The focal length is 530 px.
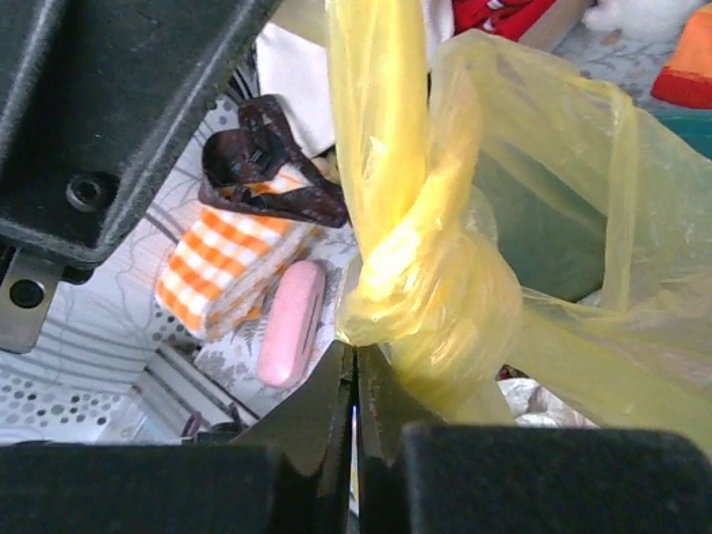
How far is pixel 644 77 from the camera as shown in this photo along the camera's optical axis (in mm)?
586

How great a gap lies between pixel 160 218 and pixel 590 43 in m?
0.59

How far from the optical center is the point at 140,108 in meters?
0.09

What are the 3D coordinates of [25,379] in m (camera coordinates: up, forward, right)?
(-0.142, 0.652, -0.419)

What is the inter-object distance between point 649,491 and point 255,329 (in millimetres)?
688

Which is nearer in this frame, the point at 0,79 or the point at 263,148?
the point at 0,79

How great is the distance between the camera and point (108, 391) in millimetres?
746

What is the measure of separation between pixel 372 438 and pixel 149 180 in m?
0.06

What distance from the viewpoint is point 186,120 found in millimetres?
91

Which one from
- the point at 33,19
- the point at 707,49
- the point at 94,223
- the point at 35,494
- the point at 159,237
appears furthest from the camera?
the point at 159,237

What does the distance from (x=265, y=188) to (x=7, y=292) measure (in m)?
0.60

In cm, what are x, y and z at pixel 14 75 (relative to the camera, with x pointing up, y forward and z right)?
(3.1, 8.5, -5.6)

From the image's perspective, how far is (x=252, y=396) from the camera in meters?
0.65

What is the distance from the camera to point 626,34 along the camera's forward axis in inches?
23.66

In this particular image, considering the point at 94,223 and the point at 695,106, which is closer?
the point at 94,223

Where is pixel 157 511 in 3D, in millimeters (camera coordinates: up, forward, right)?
(-15, 31, -12)

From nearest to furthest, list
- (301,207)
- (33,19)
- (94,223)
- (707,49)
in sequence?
(33,19)
(94,223)
(707,49)
(301,207)

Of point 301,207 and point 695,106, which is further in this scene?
point 301,207

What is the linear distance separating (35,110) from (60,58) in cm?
1.2

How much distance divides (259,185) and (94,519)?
0.69 meters

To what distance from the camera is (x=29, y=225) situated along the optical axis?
0.322ft

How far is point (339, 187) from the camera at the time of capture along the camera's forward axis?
0.66m

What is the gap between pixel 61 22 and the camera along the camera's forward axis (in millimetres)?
79
